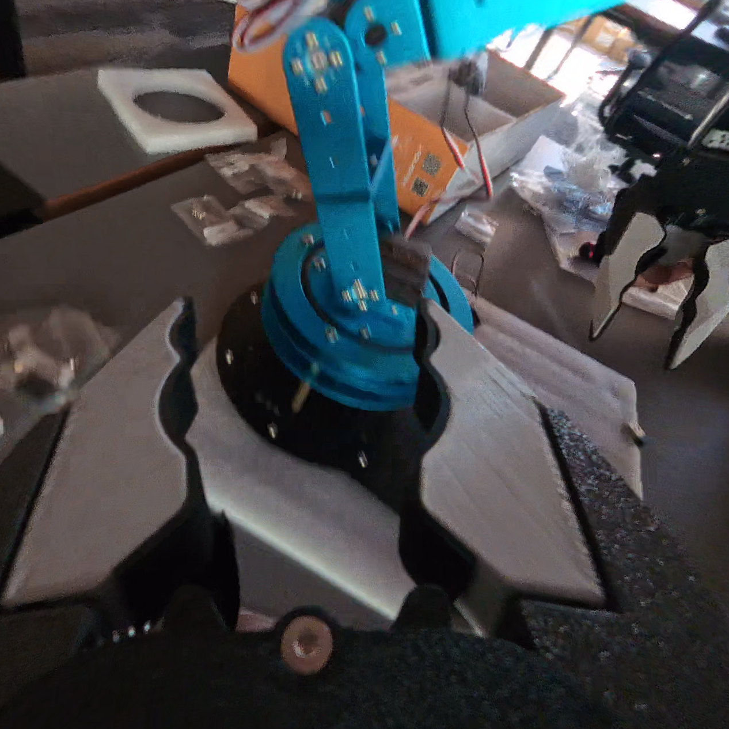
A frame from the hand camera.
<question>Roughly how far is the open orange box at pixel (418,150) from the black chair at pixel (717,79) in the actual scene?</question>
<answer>about 2220 millimeters</answer>
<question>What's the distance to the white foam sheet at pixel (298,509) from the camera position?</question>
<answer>about 253 millimeters</answer>
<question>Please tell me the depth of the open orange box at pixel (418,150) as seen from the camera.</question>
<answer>about 431 millimeters</answer>
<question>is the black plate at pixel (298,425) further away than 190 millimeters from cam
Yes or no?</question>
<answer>yes</answer>
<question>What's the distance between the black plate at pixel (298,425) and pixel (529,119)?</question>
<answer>about 461 millimeters</answer>
